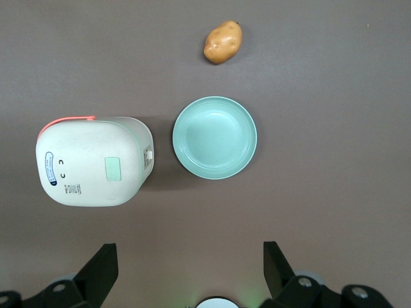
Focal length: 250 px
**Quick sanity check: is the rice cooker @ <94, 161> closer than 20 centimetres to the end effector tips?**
Nope

